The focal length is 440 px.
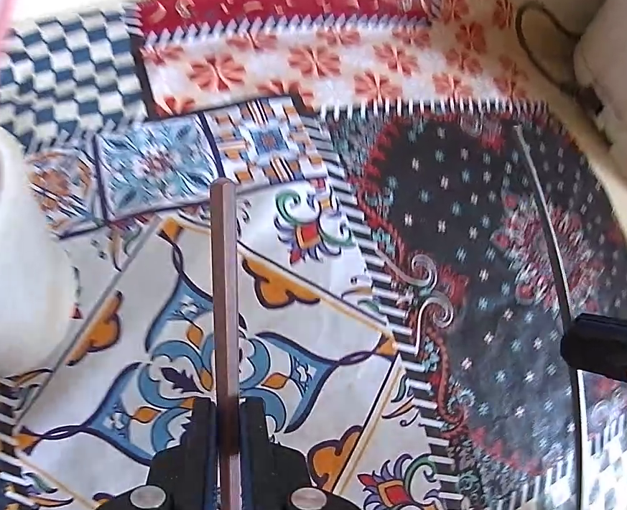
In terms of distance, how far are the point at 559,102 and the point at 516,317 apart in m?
0.26

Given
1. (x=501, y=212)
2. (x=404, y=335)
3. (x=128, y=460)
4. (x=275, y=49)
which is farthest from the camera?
(x=275, y=49)

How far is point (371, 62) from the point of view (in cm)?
32.5

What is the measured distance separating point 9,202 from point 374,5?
1.049ft

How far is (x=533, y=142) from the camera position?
0.33 meters

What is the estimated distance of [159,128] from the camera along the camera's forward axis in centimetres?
25.4

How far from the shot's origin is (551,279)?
26.8cm

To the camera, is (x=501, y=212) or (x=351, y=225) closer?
(x=351, y=225)

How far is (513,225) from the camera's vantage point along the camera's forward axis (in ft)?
0.92

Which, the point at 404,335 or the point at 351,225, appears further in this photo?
the point at 351,225

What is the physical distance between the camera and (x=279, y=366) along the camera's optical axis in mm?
204

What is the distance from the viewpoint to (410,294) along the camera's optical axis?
9.36 inches

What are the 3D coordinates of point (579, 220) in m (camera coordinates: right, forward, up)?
(0.211, 0.303, 0.032)

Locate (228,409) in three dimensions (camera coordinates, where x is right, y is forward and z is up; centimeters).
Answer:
(-2.3, 11.5, -4.2)

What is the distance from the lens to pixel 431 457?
20.0 centimetres

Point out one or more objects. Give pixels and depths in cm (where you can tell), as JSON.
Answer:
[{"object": "patchwork-patterned cloth", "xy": [302, 62], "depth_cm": 30.7}, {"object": "pinkish-brown chopstick", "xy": [223, 299]}]

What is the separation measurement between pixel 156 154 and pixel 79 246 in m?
0.07

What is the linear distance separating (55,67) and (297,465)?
1.022 feet
